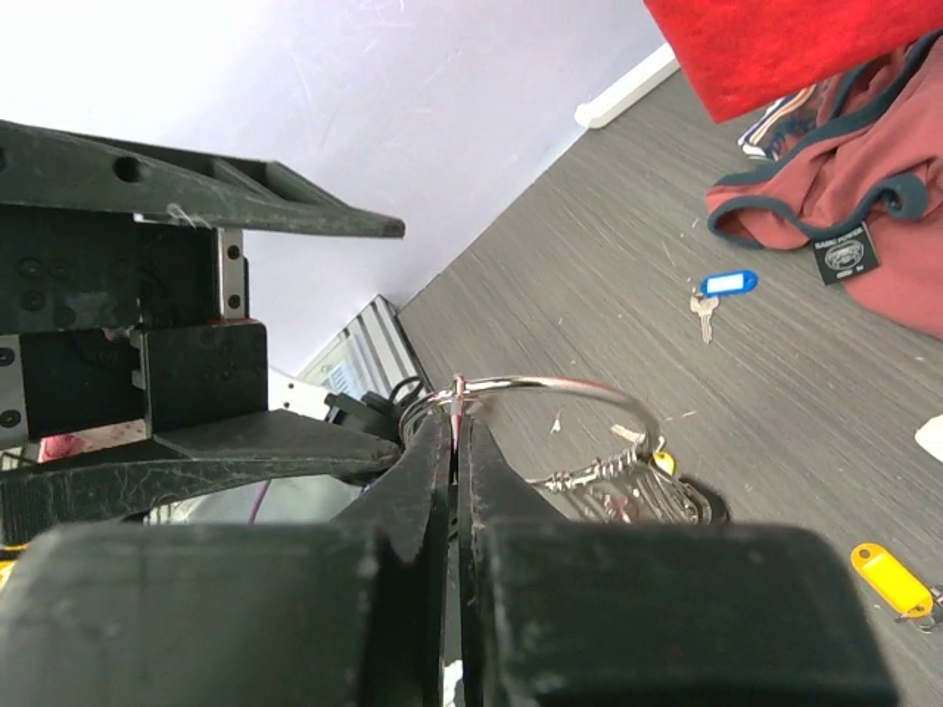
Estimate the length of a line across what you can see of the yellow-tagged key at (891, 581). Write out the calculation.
Physical span ≈ 2.3 cm
Edges: (879, 594), (905, 568)
Span in the image = √((905 - 879)² + (594 - 568)²) = 37 px
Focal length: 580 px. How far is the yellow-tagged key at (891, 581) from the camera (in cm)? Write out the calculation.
Depth = focal length × physical span / span in the image = 580 × 2.3 / 37 = 36.1 cm
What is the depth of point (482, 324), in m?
0.70
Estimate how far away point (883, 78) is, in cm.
44.8
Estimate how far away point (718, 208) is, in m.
0.51
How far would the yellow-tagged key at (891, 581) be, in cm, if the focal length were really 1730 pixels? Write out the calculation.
Depth = focal length × physical span / span in the image = 1730 × 2.3 / 37 = 107.5 cm
